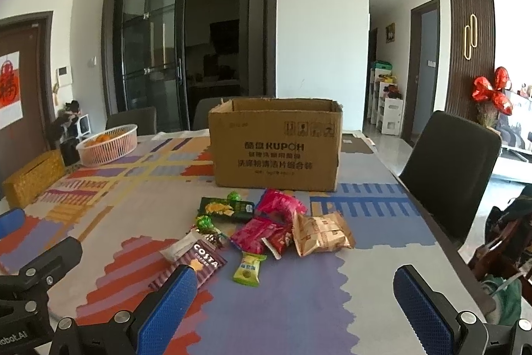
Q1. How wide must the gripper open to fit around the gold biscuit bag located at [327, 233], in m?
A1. 0.045 metres

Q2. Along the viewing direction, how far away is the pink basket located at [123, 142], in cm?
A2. 61.8 centimetres

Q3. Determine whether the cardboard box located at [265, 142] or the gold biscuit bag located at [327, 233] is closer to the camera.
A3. the gold biscuit bag

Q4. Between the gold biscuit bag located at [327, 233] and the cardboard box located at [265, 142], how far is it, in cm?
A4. 19.3 centimetres

